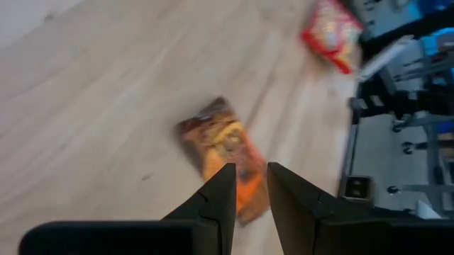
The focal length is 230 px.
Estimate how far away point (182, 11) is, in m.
0.239
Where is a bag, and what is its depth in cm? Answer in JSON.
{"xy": [223, 144], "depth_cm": 22.6}
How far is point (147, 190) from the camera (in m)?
0.186
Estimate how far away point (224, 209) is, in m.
0.065
